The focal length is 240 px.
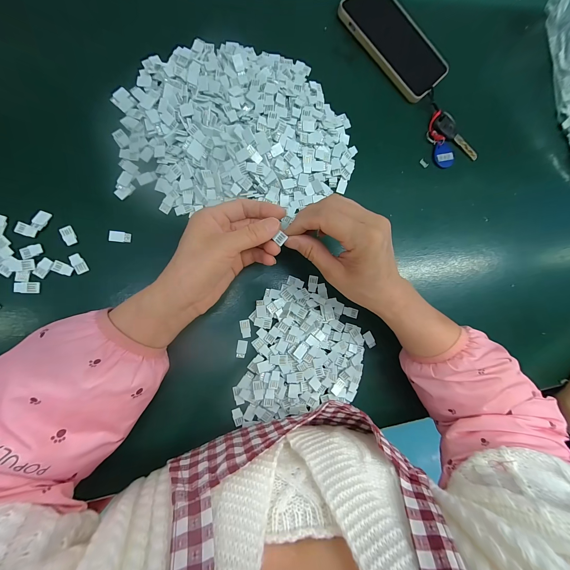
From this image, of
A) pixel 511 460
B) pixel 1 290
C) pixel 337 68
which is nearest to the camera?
pixel 511 460

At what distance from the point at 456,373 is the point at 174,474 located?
0.27m

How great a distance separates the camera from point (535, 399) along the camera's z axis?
0.24m

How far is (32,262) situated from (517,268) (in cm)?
63.0

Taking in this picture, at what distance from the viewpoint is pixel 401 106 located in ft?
1.13

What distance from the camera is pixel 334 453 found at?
0.728ft

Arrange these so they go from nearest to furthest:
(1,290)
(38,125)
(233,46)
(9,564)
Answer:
(9,564)
(1,290)
(233,46)
(38,125)

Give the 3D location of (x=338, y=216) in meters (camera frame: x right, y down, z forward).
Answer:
(0.044, -0.057, 0.200)

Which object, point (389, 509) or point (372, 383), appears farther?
point (372, 383)

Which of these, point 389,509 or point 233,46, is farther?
point 233,46

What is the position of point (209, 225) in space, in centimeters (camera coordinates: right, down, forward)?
(-6.9, -5.4, 22.1)

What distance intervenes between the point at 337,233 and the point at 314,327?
13.0 cm

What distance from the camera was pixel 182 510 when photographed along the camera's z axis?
169mm

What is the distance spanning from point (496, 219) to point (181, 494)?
1.629ft

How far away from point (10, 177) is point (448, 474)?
4.141ft

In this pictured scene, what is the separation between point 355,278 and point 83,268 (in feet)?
0.94

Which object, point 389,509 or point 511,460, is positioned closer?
point 389,509

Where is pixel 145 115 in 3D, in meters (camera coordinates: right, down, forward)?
(-0.159, -0.193, 0.276)

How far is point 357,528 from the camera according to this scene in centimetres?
16.9

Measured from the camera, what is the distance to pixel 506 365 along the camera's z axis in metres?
0.25

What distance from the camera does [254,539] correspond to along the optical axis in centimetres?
16.1

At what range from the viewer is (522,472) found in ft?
0.65

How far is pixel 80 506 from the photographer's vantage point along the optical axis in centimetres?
19.8
